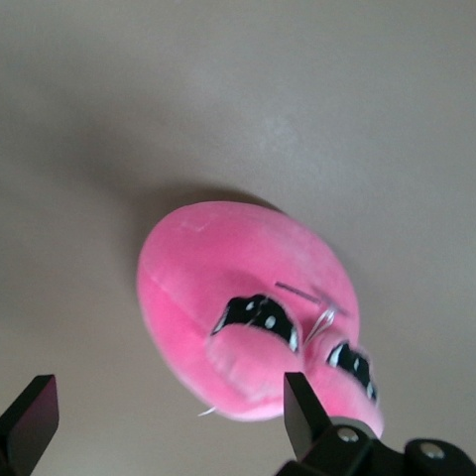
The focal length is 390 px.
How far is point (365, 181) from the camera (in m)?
0.349
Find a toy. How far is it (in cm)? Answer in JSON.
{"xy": [248, 301], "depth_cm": 21.3}
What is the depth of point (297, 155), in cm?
34.3
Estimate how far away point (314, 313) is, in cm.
23.8
